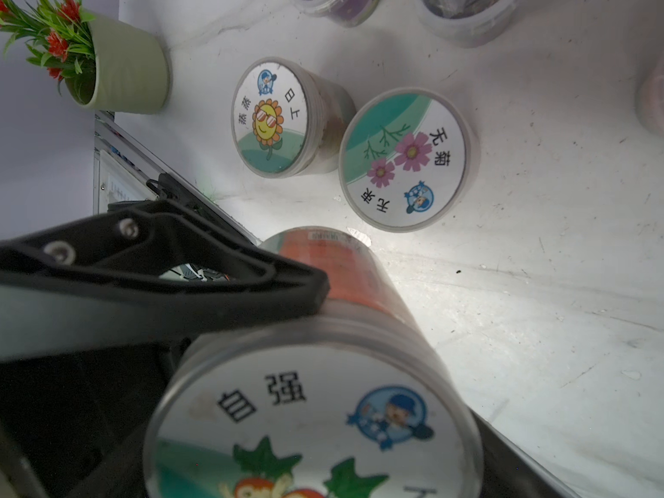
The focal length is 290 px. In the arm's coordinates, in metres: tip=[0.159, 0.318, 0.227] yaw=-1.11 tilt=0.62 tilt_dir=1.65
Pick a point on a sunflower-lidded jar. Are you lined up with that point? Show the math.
Sunflower-lidded jar: at (294, 112)
Spot straight below the gripper: (438, 259)
Error right in the image: about -0.095 m
Error up in the image: about 0.112 m
Image right, in the arm's axes = (cos(yaw), sin(yaw)) = (cos(-1.11), sin(-1.11)) = (0.445, -0.896)
Image up, in the arm's axes = (-sin(yaw), cos(yaw)) = (0.896, 0.445)
Move = error right * image right + error up * image up = -0.095 * (0.445, -0.896) + 0.112 * (0.896, 0.445) = (0.058, 0.135) m
New position = tip + move = (0.159, 0.318) + (0.058, 0.135) = (0.217, 0.453) m
Distance to move = sqrt(0.058^2 + 0.135^2) = 0.147 m
Lined up (within 0.02 m)? 0.147 >= 0.02, so no
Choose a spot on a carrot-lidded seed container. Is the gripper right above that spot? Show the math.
Carrot-lidded seed container: at (311, 414)
Spot straight below the gripper: (438, 259)
Error right in the image: about 0.016 m, ignoring height (the point only appears left of the landing spot because of the viewpoint)
Error up in the image: about 0.027 m, ignoring height (the point only appears below the landing spot because of the viewpoint)
Image right, in the arm's axes = (cos(yaw), sin(yaw)) = (cos(-1.11), sin(-1.11)) = (0.445, -0.896)
Image up, in the arm's axes = (-sin(yaw), cos(yaw)) = (0.896, 0.445)
Move = error right * image right + error up * image up = 0.016 * (0.445, -0.896) + 0.027 * (0.896, 0.445) = (0.031, -0.002) m
New position = tip + move = (0.159, 0.318) + (0.031, -0.002) = (0.190, 0.316) m
Distance to move = sqrt(0.031^2 + (-0.002)^2) = 0.031 m
Lined up (within 0.02 m)? 0.031 >= 0.02, so no
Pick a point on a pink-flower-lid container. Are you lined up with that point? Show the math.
Pink-flower-lid container: at (408, 155)
Spot straight below the gripper: (438, 259)
Error right in the image: about -0.010 m
Error up in the image: about 0.082 m
Image right, in the arm's axes = (cos(yaw), sin(yaw)) = (cos(-1.11), sin(-1.11)) = (0.445, -0.896)
Image up, in the arm's axes = (-sin(yaw), cos(yaw)) = (0.896, 0.445)
Move = error right * image right + error up * image up = -0.010 * (0.445, -0.896) + 0.082 * (0.896, 0.445) = (0.069, 0.045) m
New position = tip + move = (0.159, 0.318) + (0.069, 0.045) = (0.228, 0.363) m
Distance to move = sqrt(0.069^2 + 0.045^2) = 0.082 m
Lined up (within 0.02 m)? 0.082 >= 0.02, so no
